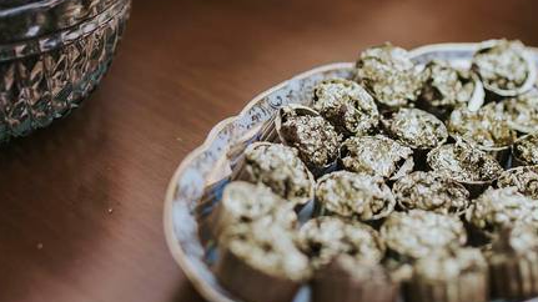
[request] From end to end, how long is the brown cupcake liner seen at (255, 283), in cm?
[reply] 3.3
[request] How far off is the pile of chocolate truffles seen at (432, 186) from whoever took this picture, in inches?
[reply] 22.2
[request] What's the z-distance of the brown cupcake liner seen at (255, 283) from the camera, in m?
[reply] 0.491
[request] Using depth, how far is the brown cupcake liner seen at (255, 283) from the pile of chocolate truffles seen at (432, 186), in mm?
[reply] 108
